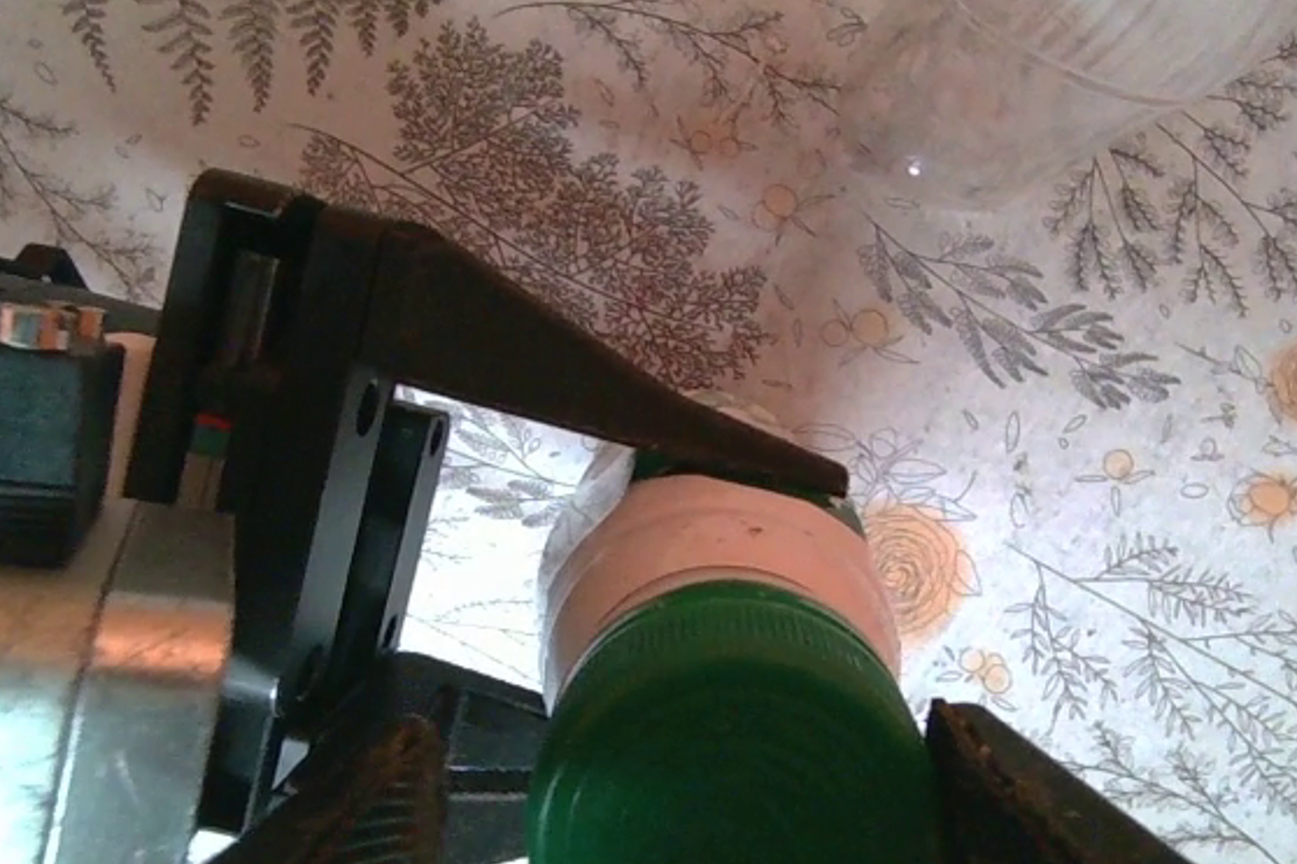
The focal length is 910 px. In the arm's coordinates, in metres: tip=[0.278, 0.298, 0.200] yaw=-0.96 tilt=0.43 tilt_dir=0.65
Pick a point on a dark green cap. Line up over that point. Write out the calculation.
Dark green cap: pixel (734, 825)
Where the gripper would land: (686, 754)
Offset right in the picture ≈ 0.005 m
Offset up in the picture ≈ -0.003 m
Picture right, in the arm's axes = (cos(yaw), sin(yaw)) = (cos(-0.96), sin(-0.96)) = (0.574, -0.819)
Picture up, in the arm's axes = (-sin(yaw), cos(yaw)) = (0.819, 0.574)
Move = offset right × picture right + offset up × picture up = 0.005 × (0.574, -0.819) + (-0.003) × (0.819, 0.574) = (0.000, -0.006) m
Goal = tip + move = (0.278, 0.298) + (0.000, -0.006) = (0.278, 0.292) m
Distance to move = √(0.000² + (-0.006)²) = 0.006 m
Lined up before moving (within 0.02 m)? 0.006 < 0.02, so yes
